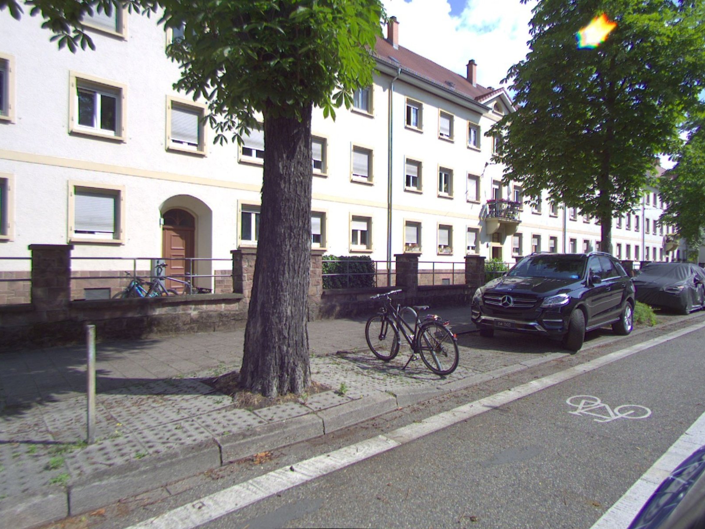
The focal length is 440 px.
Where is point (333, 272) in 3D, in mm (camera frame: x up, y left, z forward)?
(-193, 500, 11451)

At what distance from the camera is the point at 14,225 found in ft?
36.4

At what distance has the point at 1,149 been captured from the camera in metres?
10.9

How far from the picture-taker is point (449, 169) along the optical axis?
24348 millimetres

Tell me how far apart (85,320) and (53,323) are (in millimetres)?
451

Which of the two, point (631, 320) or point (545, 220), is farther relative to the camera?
point (545, 220)

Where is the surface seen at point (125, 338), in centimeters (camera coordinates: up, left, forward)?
(-124, 395, 742)

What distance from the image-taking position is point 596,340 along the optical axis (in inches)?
348

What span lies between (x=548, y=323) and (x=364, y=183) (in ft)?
43.0

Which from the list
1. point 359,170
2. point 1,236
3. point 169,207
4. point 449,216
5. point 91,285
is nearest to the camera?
point 1,236

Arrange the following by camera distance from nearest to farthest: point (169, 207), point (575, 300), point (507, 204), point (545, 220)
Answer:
point (575, 300) < point (169, 207) < point (507, 204) < point (545, 220)

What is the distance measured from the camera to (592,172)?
12313 mm

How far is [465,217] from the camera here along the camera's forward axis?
25.2 meters

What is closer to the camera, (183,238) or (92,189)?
(92,189)

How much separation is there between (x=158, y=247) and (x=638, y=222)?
47780 mm

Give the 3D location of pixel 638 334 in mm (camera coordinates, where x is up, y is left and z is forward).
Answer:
(-1494, -6339, 10067)

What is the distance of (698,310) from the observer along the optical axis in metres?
15.7

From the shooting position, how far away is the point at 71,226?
12.0 metres

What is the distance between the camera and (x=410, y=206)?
21.9 metres

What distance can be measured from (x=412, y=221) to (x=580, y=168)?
10.2 metres

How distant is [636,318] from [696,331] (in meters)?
1.62

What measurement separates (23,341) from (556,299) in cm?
873

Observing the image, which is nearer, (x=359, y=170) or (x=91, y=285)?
(x=91, y=285)
